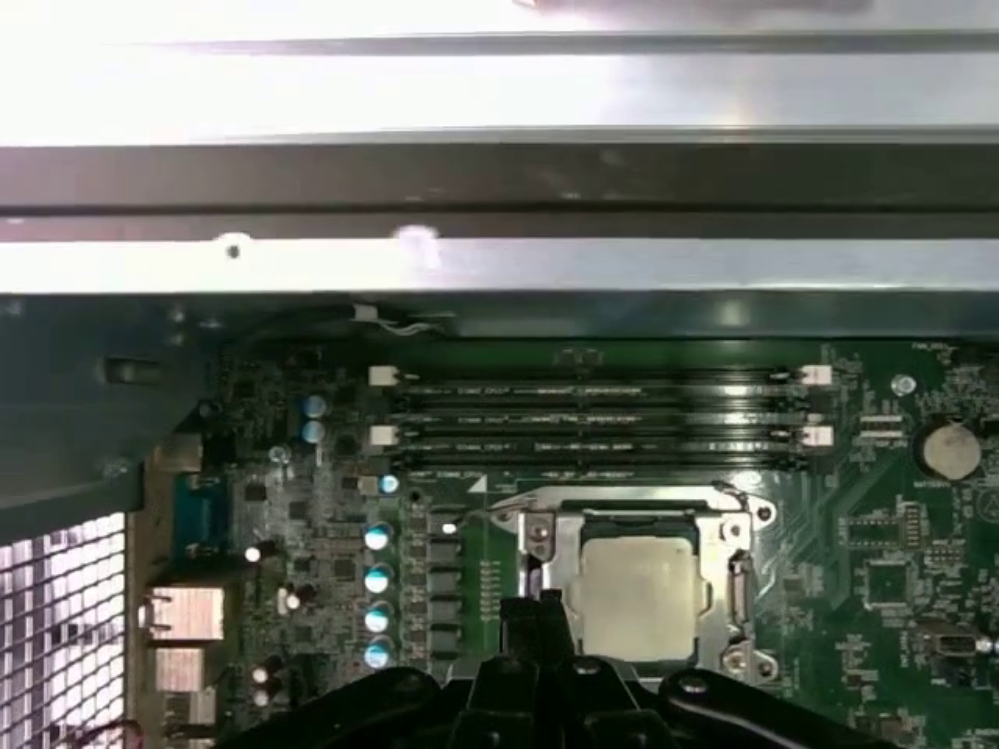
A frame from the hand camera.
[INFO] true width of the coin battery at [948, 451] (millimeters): 20
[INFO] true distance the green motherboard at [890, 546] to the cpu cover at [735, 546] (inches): 2.3
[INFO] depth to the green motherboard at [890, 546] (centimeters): 22.3
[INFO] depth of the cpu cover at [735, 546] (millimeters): 217
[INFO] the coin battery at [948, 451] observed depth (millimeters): 218
